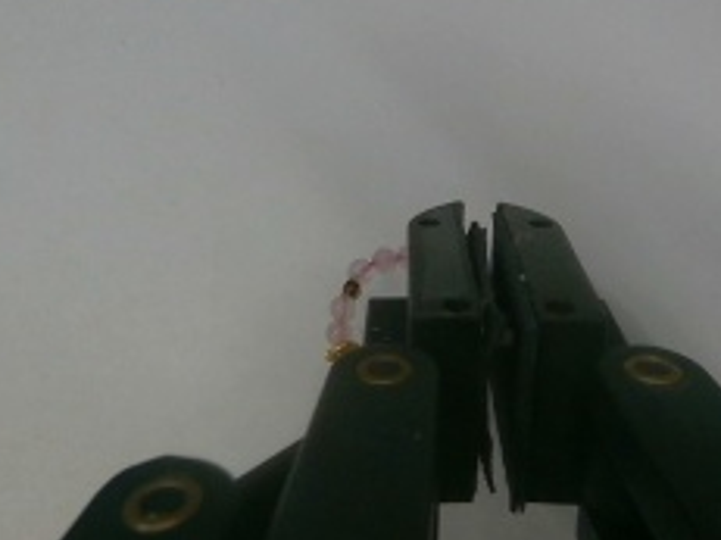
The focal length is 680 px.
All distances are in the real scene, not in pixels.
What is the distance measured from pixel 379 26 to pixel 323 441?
0.12 metres

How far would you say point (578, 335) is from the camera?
73 millimetres

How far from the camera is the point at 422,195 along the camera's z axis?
14.3 cm

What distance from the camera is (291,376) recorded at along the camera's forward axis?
0.13 m

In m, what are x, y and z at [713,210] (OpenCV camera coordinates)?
(0.072, -0.012, 0.133)

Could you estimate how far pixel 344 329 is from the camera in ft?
0.43

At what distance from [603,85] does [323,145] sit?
65 mm

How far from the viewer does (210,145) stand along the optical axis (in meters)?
0.15

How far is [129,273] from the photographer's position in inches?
5.65

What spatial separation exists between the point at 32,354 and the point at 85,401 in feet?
0.05

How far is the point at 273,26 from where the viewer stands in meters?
0.17

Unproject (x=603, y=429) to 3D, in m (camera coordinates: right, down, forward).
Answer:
(0.025, 0.016, 0.068)

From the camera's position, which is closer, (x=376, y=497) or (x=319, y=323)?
(x=376, y=497)

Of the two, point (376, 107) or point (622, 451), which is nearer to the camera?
point (622, 451)

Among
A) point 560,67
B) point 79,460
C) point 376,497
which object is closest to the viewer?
point 376,497

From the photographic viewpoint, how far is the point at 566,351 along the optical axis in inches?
2.89

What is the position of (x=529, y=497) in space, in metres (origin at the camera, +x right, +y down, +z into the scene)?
(0.020, 0.027, 0.081)

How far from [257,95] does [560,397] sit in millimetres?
110

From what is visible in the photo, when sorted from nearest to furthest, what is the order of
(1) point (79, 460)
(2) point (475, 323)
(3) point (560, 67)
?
(2) point (475, 323) → (1) point (79, 460) → (3) point (560, 67)

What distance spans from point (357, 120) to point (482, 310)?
84 mm

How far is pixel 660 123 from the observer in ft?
0.47

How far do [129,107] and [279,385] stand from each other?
0.254 ft
